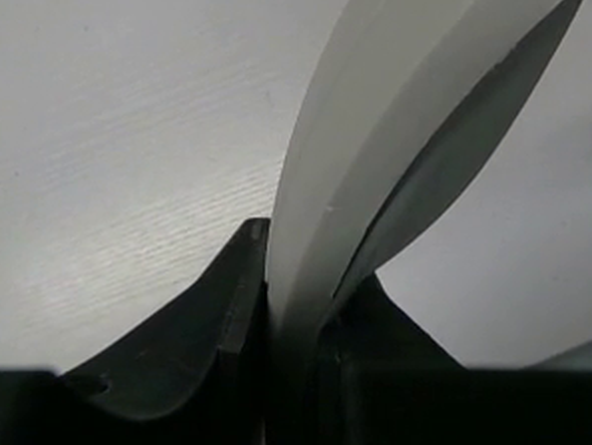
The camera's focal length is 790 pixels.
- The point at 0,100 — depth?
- Depth: 17.5 inches.
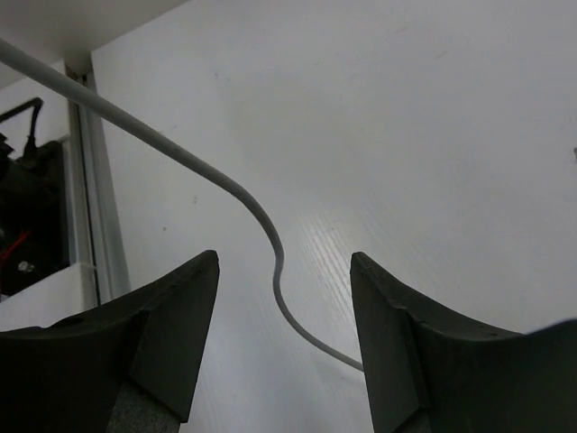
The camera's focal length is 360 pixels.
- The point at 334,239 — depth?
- Depth: 11.6 inches.
